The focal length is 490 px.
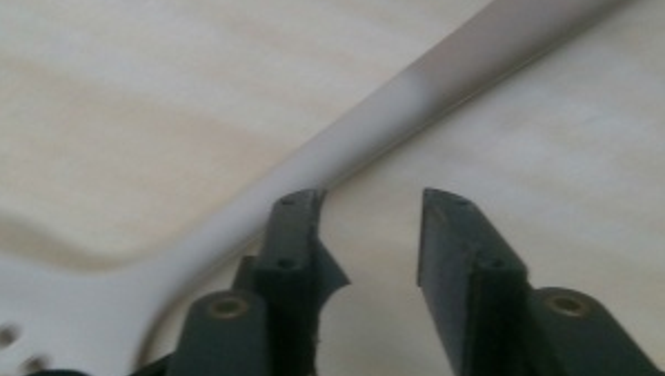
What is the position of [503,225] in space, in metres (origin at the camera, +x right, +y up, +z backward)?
(0.054, -0.012, -0.153)

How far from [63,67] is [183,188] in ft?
0.202

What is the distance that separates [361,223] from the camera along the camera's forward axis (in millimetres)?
157

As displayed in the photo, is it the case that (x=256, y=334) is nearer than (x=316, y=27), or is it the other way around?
(x=256, y=334)

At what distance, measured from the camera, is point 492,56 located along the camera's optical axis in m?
0.153

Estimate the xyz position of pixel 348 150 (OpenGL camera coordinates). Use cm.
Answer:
(0.5, 1.2, -15.5)

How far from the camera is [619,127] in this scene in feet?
0.492

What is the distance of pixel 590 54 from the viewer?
15.2 cm

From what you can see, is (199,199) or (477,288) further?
(199,199)

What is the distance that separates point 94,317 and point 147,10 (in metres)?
0.105

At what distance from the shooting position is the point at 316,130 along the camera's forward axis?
159mm

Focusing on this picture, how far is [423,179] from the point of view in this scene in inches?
6.14

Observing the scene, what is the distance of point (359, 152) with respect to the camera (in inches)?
6.12

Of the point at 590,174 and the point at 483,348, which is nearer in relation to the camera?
the point at 483,348

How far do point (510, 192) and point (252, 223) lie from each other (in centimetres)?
8.2

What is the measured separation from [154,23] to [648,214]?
17.2cm

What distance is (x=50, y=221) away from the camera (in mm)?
168

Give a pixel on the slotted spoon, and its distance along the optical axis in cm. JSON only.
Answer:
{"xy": [356, 139], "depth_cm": 15.5}
